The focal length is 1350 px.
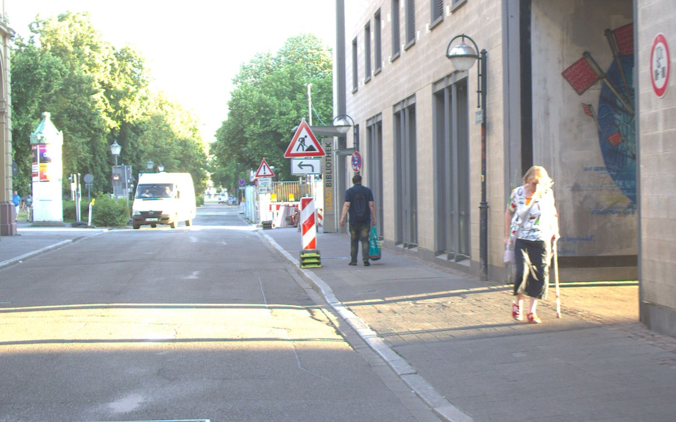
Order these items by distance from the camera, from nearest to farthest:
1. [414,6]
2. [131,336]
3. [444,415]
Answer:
[444,415] → [131,336] → [414,6]

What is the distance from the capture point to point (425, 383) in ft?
36.4

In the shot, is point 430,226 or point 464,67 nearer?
point 464,67

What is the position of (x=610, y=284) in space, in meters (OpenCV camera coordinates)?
(3.90, 1.04, 19.31)

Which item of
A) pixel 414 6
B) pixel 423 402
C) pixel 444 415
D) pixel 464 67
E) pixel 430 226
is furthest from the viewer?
pixel 414 6

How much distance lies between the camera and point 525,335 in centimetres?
1350

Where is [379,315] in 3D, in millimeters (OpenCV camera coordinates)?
(531, 1320, 17172)

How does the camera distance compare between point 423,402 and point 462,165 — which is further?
point 462,165

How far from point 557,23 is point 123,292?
25.3ft

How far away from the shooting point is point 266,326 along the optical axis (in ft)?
52.2

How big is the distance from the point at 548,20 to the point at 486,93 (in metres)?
2.51

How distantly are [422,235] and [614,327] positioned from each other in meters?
16.1

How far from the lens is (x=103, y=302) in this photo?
1916cm

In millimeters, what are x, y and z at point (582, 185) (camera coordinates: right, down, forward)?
(3506, -367, 19355)

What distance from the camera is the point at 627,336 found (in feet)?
42.0

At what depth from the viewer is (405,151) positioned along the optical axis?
31896 mm

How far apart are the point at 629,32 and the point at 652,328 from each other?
709 centimetres

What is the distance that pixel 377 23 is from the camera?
38.0 m

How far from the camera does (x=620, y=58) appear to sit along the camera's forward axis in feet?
63.6

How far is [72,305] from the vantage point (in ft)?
61.8

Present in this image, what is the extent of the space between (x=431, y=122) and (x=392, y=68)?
22.0 ft

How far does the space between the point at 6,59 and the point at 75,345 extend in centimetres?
3062

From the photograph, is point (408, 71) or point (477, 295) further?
point (408, 71)
